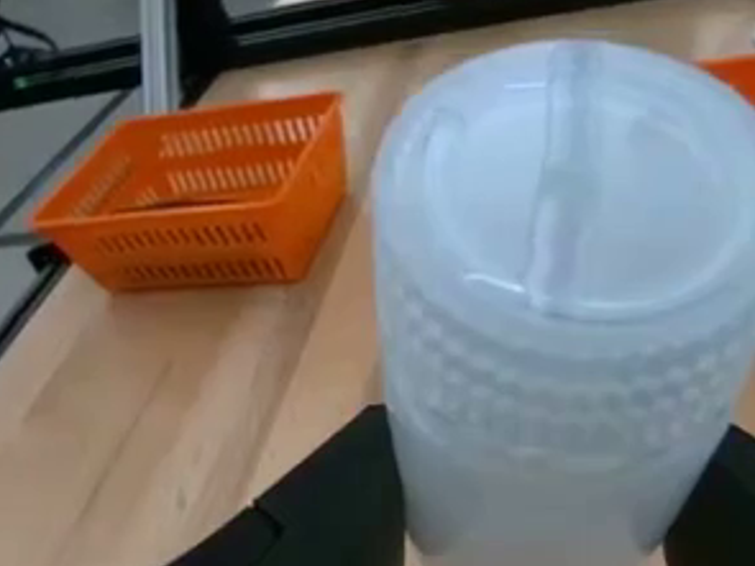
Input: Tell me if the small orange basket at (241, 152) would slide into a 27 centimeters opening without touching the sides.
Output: yes
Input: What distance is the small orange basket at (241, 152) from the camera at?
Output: 495 millimeters, roughly.
